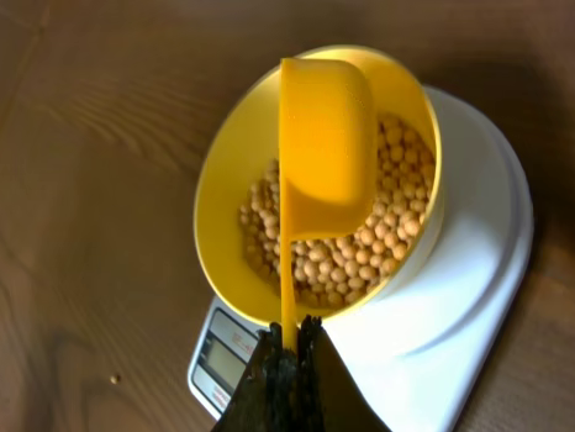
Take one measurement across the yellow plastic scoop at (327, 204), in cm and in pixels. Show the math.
True span: about 2.8 cm
Opposite edges: (280, 204), (372, 204)
Span in pixels = 372 - 280 = 92 px
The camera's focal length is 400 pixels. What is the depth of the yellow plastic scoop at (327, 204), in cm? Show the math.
Distance from the camera = focal length * true span / span in pixels = 400 * 2.8 / 92 = 12.2 cm
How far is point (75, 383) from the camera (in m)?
0.368
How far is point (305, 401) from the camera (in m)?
0.068
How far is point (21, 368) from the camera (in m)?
0.436
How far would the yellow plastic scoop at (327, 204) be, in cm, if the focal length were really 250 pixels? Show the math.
Distance from the camera = focal length * true span / span in pixels = 250 * 2.8 / 92 = 7.6 cm
